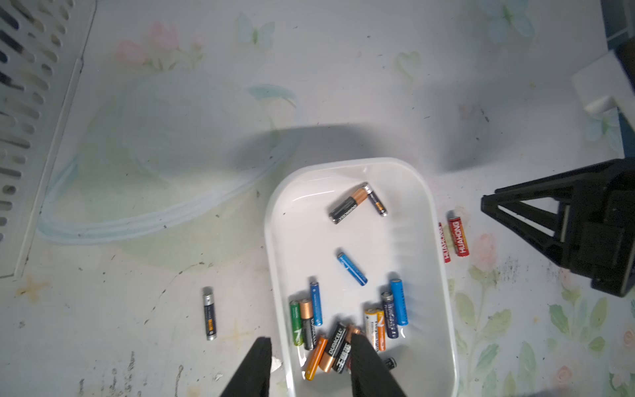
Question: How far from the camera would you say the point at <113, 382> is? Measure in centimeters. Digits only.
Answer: 21.0

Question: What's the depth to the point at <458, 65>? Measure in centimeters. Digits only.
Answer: 30.2

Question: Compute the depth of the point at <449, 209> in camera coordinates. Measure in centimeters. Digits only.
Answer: 29.2

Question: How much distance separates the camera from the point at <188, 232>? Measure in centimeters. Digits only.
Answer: 22.6

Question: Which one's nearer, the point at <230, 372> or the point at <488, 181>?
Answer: point at <230, 372>

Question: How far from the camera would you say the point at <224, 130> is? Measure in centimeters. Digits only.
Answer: 23.6

